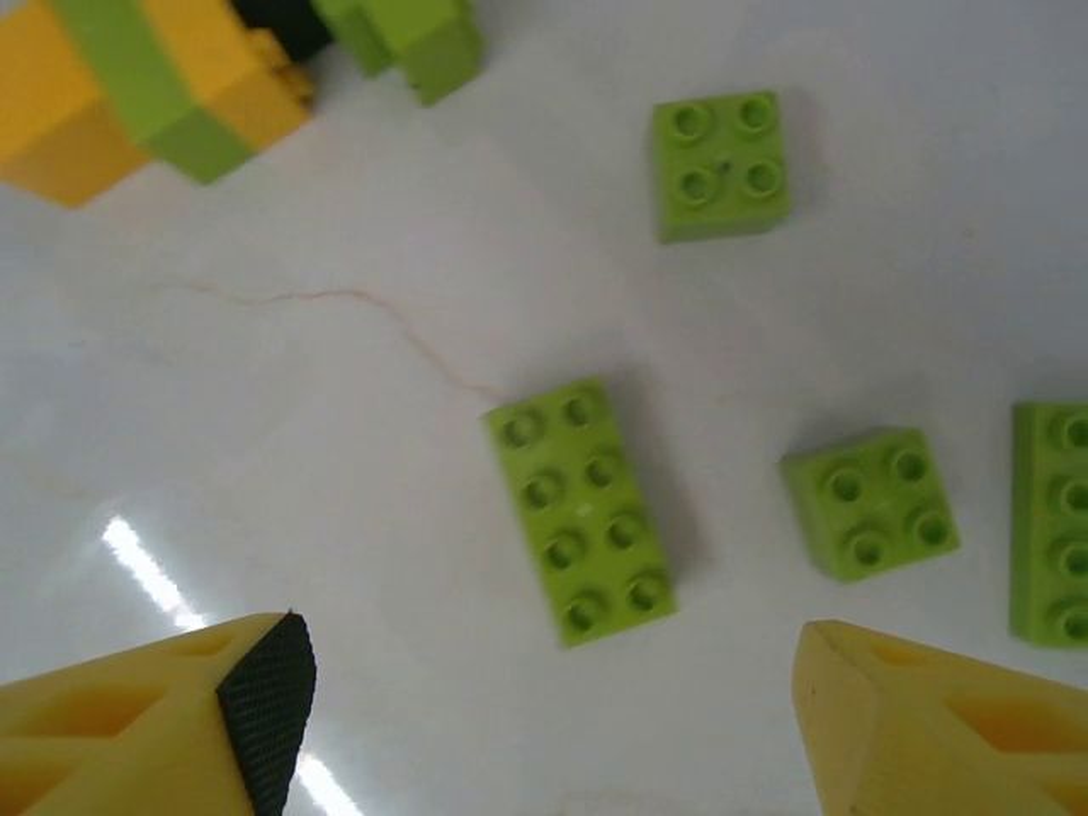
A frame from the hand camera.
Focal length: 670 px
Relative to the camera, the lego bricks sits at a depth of seven inches.
